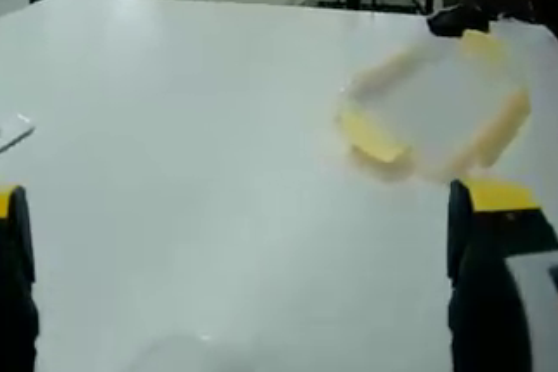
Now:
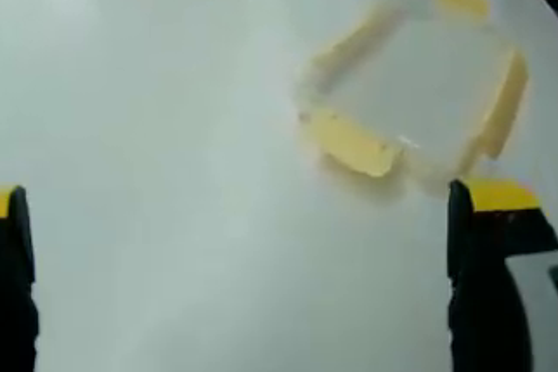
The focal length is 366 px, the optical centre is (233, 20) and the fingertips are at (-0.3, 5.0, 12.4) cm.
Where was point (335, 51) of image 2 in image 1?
[370, 74]
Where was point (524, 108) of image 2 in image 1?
[522, 133]
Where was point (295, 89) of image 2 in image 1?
[333, 108]
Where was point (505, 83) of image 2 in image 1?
[506, 112]
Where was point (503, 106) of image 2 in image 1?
[501, 129]
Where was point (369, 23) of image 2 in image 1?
[404, 57]
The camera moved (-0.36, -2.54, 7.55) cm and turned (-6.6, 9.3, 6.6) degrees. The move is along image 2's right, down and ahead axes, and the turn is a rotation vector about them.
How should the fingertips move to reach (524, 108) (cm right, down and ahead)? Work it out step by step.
Match in image 1: (522, 133)
Lens distortion: too large to triangulate
Estimated depth ~ 21.2 cm
Right of the camera ~ 22.7 cm
Down from the camera ~ 6.9 cm
Offset = (right, down, depth) - fingertips = (22.7, 6.9, 21.2) - (-0.3, 5.0, 12.4) = (23.0, 1.9, 8.8) cm
Between the fingers? no
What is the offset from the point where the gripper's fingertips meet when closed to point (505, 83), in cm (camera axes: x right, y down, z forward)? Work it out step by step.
Match in image 1: (506, 112)
Lens distortion: too large to triangulate
Estimated depth ~ 22.2 cm
Right of the camera ~ 21.0 cm
Down from the camera ~ 4.9 cm
Offset = (right, down, depth) - fingertips = (21.0, 4.9, 22.2) - (-0.3, 5.0, 12.4) = (21.3, -0.1, 9.8) cm
Between the fingers? no
